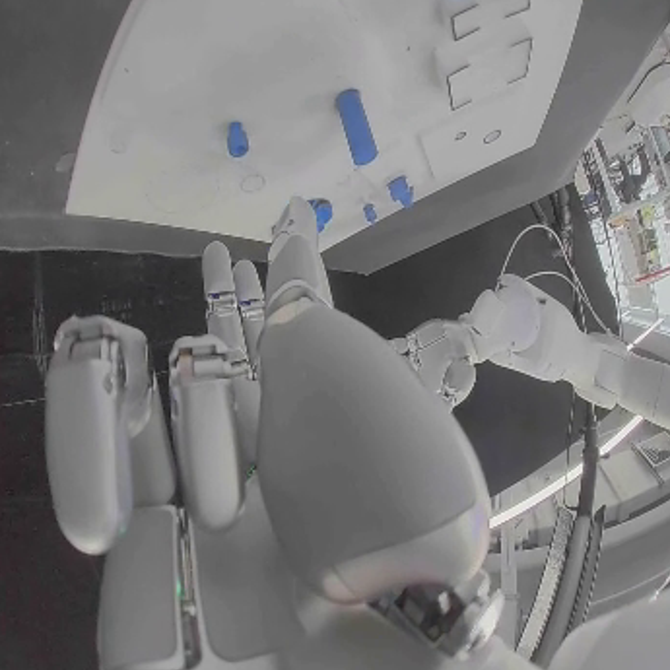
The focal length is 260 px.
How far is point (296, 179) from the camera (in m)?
0.240
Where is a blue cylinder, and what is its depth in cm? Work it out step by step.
Pixel: (350, 105)
Opposite edges: (346, 90), (367, 163)
Size in the image = sqrt((367 - 346)**2 + (163 - 90)**2) = 76 px
Real size ~ 4.3 cm
Depth = focal length * real size / size in the image = 260 * 4.3 / 76 = 14.7 cm
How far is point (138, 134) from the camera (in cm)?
12.3
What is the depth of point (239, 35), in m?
0.096
